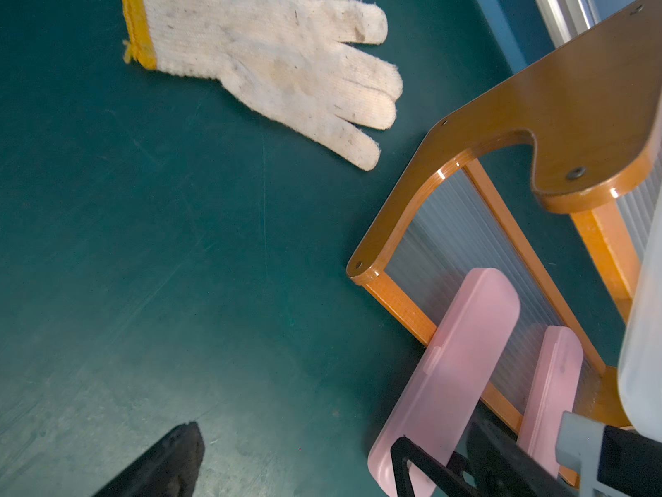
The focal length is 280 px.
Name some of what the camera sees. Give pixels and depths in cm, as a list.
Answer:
- white knit glove (287, 72): 21.5 cm

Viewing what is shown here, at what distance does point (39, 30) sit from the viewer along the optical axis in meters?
0.16

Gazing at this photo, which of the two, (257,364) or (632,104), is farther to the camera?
(257,364)

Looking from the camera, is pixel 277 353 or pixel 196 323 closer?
pixel 196 323

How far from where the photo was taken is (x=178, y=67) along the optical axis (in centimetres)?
18.5

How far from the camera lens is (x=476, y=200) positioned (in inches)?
11.89

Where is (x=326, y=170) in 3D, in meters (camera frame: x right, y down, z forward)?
(-0.004, -0.059, 0.234)

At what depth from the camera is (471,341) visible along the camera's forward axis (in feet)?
0.77

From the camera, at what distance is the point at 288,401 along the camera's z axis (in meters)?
0.21

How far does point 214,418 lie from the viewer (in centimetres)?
18.3

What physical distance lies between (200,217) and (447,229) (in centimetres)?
22.4

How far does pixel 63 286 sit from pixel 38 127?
0.264ft

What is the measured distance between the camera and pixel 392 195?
25.3cm

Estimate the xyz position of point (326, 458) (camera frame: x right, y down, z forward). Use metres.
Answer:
(-0.004, 0.162, 0.218)

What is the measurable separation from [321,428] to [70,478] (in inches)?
6.12

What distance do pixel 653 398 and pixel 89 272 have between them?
28.6 cm

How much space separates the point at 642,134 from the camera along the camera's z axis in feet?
0.36

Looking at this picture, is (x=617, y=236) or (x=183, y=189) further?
(x=183, y=189)
